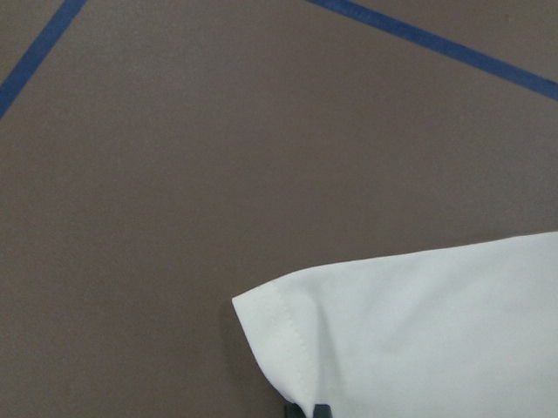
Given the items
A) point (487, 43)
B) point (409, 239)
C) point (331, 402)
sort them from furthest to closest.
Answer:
point (487, 43) → point (409, 239) → point (331, 402)

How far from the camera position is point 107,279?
0.554ft

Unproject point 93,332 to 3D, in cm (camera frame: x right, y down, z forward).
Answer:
(-7.5, 4.9, 16.3)

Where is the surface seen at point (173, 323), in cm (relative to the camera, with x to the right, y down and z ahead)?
(-4.3, 4.6, 16.5)

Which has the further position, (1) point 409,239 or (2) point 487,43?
(2) point 487,43

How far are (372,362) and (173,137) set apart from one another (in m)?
0.131

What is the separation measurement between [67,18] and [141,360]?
0.557 feet

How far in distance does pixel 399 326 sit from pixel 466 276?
1.48 inches

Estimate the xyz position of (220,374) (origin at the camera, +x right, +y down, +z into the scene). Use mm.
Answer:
(-23, 65, 161)

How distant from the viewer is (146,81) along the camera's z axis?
195mm

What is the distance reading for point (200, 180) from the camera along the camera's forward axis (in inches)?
7.18

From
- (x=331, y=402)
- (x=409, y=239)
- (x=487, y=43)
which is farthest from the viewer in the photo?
(x=487, y=43)

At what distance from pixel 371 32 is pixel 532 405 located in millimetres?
184

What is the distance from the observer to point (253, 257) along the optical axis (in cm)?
17.4

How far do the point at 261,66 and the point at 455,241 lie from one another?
12.3 cm

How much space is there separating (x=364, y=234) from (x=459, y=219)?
0.044 meters

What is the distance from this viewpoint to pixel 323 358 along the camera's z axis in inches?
6.37

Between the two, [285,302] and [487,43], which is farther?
[487,43]

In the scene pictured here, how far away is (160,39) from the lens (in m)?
0.201

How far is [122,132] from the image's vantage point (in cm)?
18.7

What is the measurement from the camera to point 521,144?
194mm

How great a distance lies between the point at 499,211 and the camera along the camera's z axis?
0.184 m

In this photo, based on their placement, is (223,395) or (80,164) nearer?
(223,395)
